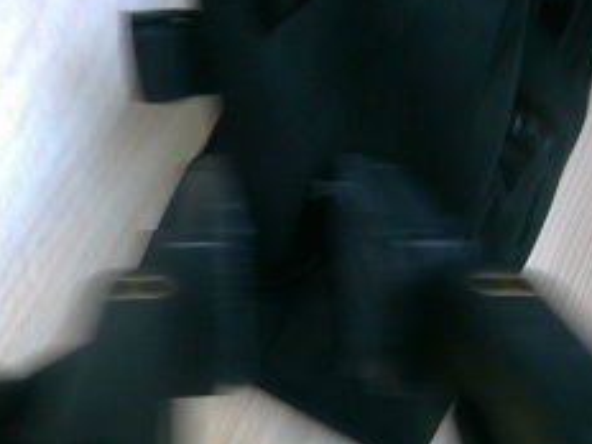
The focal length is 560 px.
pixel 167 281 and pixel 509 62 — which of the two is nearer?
pixel 167 281

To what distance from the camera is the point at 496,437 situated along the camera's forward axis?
6.6 cm

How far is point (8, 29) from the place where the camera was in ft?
0.545

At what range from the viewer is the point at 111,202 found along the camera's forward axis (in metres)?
0.161

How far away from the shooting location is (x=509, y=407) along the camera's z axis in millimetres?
63

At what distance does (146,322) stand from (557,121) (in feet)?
0.522

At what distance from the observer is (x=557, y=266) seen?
0.187 meters

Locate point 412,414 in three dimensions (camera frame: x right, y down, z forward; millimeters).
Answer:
(31, 52, 154)

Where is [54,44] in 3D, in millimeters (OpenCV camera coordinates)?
(-76, -56, 168)

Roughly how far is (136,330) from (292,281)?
7.5 cm

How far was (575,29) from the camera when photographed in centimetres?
19.3

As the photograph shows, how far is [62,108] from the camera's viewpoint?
16.4 cm

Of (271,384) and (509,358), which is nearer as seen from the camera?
(509,358)

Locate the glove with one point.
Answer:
(424, 70)

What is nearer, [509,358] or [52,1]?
[509,358]

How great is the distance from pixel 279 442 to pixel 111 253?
72mm

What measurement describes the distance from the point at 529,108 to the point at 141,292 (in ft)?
0.484

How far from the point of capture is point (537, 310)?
74mm
